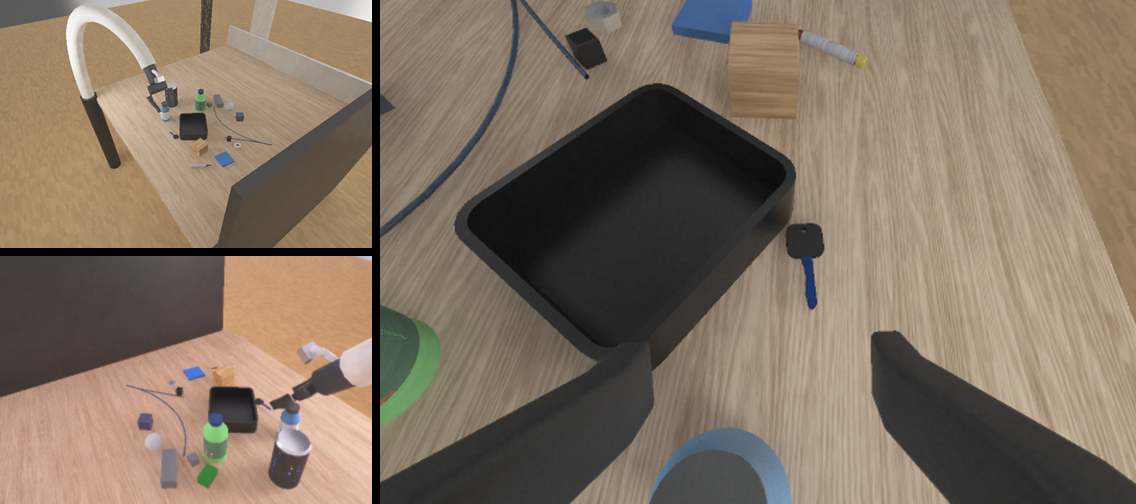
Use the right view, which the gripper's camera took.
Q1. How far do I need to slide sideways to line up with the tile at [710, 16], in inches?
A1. left by 2.5 inches

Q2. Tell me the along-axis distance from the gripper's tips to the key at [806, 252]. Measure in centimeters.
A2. ~12.7 centimeters

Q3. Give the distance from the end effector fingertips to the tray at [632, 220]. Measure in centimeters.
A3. ~16.7 centimeters

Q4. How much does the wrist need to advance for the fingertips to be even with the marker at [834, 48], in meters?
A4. ~0.246 meters

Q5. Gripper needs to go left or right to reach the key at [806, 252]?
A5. right

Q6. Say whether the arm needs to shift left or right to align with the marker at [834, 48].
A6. right

